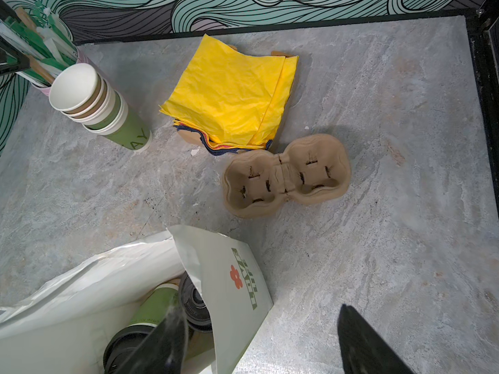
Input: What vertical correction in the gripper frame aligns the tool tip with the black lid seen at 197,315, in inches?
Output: Shift 6.9 in down.
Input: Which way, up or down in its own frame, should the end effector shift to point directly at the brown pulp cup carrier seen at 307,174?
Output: Shift down.
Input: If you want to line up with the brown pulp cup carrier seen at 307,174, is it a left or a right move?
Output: The brown pulp cup carrier seen at 307,174? right.
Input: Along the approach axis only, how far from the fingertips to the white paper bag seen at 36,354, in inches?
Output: I'd say 2.9 in.
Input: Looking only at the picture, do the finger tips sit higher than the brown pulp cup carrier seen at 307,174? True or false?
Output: False.
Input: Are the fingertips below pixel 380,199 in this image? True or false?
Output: True.
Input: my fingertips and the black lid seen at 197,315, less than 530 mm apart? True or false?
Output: true
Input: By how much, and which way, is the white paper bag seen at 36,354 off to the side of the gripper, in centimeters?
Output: 22.6 cm to the left.
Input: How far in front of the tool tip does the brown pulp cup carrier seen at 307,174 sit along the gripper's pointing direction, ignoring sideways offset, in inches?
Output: Roughly 13.0 in.
